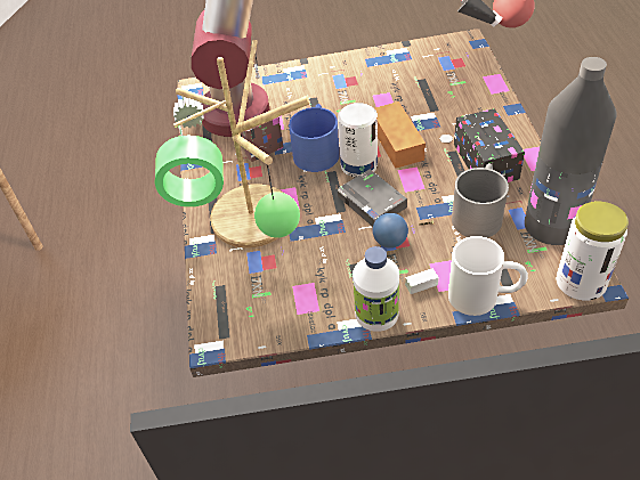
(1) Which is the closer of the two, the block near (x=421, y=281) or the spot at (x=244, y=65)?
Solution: The closer one is the block near (x=421, y=281).
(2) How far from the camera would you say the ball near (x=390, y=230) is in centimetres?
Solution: Maybe 115.5 cm.
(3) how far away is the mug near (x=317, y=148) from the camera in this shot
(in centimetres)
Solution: Close to 128.3 cm.
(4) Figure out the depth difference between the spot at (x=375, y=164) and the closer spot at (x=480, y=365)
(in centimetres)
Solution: My estimate is 57.8 cm.
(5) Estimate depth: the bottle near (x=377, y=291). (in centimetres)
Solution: Roughly 101.9 cm.
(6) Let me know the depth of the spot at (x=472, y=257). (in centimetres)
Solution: Somewhere near 110.3 cm.
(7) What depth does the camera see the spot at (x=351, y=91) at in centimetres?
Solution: Looks like 147.0 cm.
